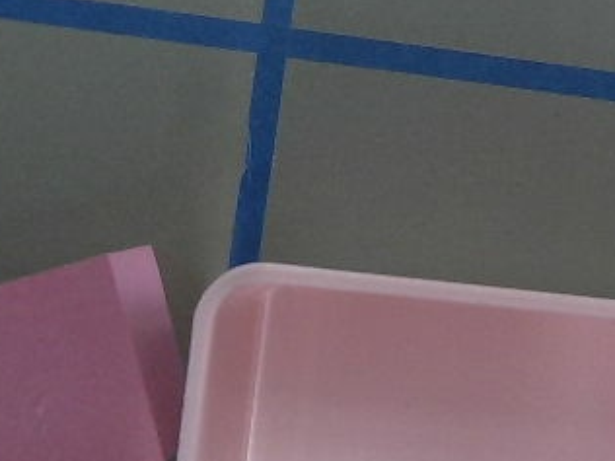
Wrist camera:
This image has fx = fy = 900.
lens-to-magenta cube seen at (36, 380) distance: 25.2 centimetres
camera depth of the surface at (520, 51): 30.4 centimetres
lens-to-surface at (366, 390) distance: 30.7 centimetres
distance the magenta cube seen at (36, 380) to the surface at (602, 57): 20.9 centimetres
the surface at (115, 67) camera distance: 30.6 centimetres
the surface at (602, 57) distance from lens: 30.4 centimetres
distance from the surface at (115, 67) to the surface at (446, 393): 15.8 centimetres
